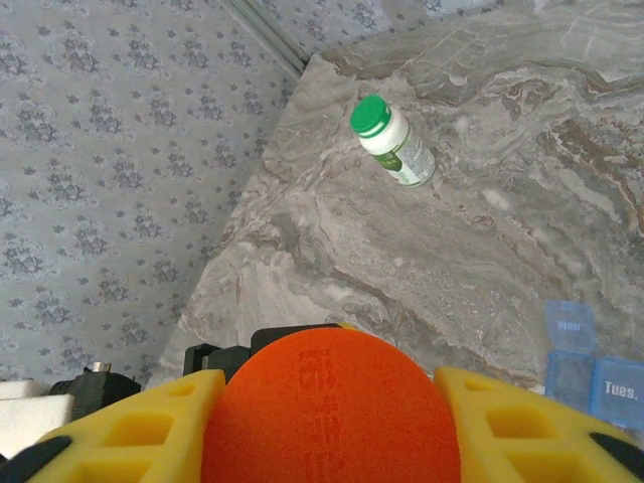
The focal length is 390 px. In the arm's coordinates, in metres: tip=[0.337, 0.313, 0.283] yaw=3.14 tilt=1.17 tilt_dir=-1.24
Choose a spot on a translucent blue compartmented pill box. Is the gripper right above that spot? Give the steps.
Translucent blue compartmented pill box: pixel (598, 377)
Going straight down, the gripper lands at: (327, 390)
Gap right in the image ≈ 0.037 m
Gap up in the image ≈ 0.046 m
Image right, in the arm's axes = (cos(yaw), sin(yaw)) = (cos(3.14), sin(3.14)) = (-1.000, 0.002)
Image up, in the arm's axes = (-sin(yaw), cos(yaw)) = (-0.002, -1.000)
Move = gap right × image right + gap up × image up = 0.037 × (-1.000, 0.002) + 0.046 × (-0.002, -1.000) = (-0.037, -0.046) m
New position = tip + move = (0.337, 0.313) + (-0.037, -0.046) = (0.300, 0.267) m
Length of the move = √((-0.037)² + (-0.046)²) = 0.059 m
Lined up (within 0.02 m)? 0.059 ≥ 0.02, so no
